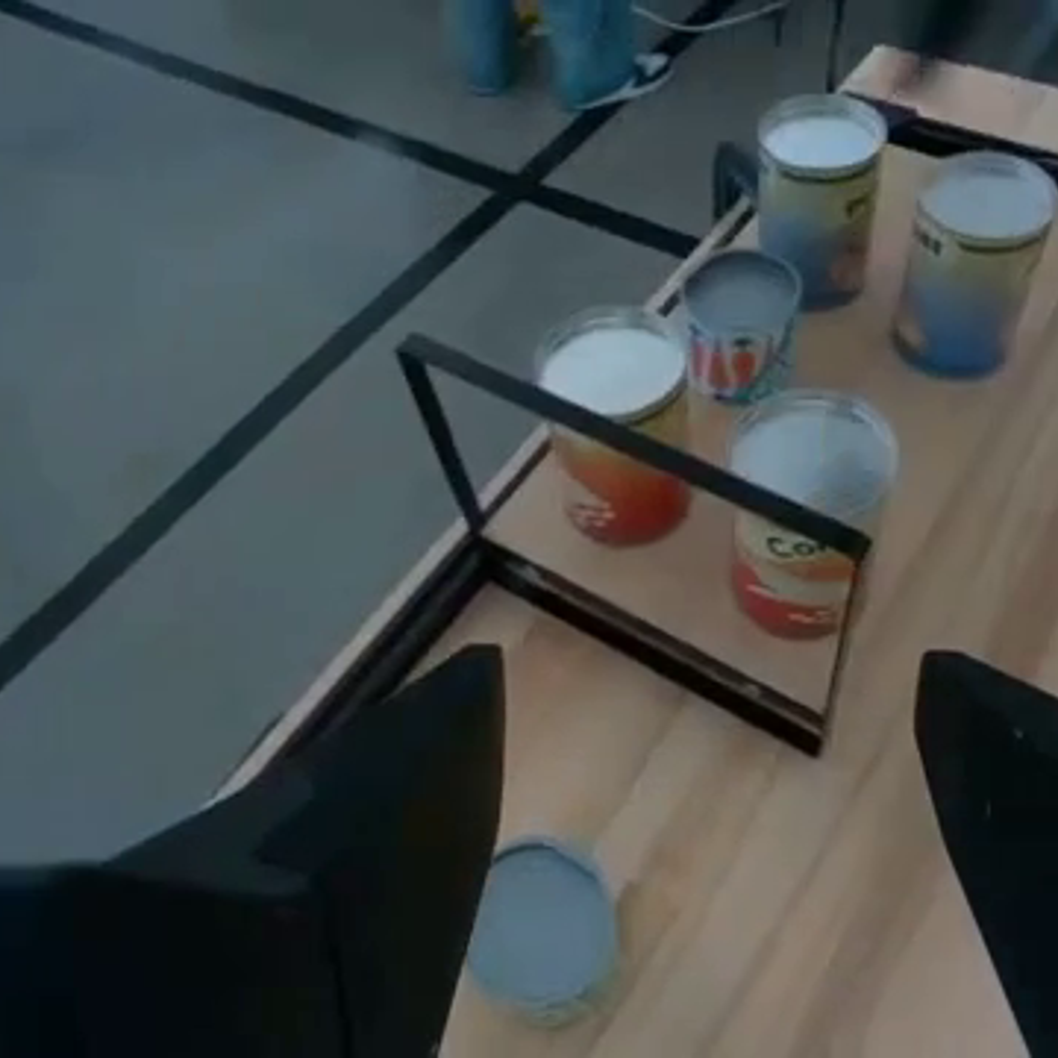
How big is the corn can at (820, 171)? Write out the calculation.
True size ~ 11.4 cm
Edges: (815, 307), (824, 96)
Size in pixels = sqrt((824 - 815)**2 + (307 - 96)**2) = 211 px
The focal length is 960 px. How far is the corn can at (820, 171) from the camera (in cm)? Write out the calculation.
Depth = focal length * true size / size in pixels = 960 * 11.4 / 211 = 51.9 cm
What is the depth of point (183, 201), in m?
2.239
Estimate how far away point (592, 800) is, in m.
0.457
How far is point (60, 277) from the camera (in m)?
2.100
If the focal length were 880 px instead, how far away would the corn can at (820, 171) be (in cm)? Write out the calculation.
Depth = focal length * true size / size in pixels = 880 * 11.4 / 211 = 47.5 cm
